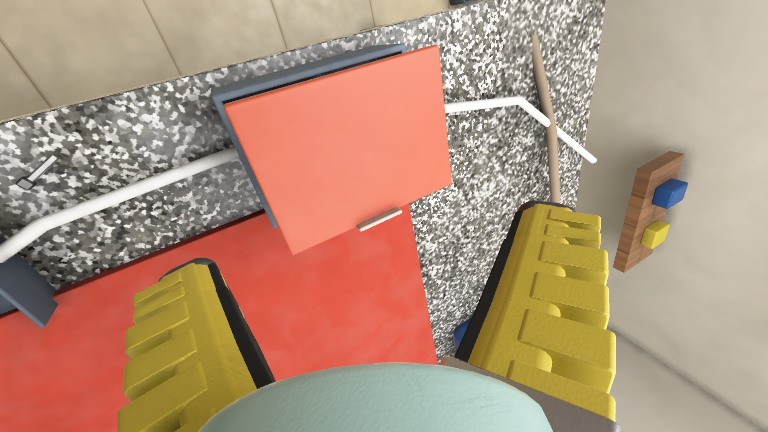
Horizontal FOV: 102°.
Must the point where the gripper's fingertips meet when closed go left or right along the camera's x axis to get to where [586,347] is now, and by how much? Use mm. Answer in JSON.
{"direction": "right", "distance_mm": 42}

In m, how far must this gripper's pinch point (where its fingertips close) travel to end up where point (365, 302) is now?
0.394

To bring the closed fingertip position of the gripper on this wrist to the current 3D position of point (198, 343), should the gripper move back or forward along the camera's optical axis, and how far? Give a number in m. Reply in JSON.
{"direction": "back", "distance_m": 0.041}

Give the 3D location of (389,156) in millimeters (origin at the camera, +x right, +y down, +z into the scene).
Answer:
(5, -51, 270)

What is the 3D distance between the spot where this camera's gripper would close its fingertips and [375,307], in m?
0.411

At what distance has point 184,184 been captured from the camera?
12.82 inches

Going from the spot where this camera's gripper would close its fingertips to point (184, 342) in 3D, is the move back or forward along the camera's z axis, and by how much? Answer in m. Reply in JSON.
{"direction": "back", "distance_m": 0.041}

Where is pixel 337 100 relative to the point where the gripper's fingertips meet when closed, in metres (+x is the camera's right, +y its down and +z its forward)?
(-0.029, -0.104, 0.114)

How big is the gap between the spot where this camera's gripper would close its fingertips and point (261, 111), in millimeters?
151

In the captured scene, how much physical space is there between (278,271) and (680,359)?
6.894 ft

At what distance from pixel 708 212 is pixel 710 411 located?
97.4cm

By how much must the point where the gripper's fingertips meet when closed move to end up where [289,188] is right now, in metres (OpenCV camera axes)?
(-0.067, -0.040, 0.125)

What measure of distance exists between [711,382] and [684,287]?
1.650 feet

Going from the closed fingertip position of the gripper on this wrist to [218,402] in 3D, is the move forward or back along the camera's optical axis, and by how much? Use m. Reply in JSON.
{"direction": "back", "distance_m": 0.056}

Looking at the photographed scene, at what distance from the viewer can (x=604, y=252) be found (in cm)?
7.8

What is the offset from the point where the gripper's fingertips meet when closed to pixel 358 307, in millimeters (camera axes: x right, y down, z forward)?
(-35, 123, 373)

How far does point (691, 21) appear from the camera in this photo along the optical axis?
3.483 feet

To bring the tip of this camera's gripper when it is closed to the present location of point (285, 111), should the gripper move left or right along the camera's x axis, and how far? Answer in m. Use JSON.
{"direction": "left", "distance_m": 0.063}

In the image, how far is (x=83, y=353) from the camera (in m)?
0.334

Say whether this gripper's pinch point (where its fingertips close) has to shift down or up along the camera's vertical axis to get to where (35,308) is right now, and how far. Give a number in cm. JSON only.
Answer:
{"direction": "down", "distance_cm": 6.3}
